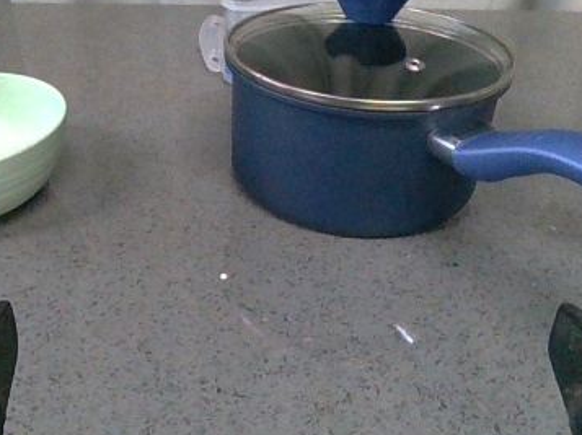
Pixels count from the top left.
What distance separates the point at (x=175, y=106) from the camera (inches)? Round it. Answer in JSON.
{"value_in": 21}
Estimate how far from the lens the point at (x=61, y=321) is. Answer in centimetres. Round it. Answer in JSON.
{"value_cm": 31}
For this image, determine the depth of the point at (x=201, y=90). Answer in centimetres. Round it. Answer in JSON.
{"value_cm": 55}
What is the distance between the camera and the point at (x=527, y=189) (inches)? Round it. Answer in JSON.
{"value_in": 17}
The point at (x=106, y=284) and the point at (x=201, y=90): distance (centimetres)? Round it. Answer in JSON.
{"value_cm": 26}
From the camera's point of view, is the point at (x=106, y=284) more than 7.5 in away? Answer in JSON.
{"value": true}
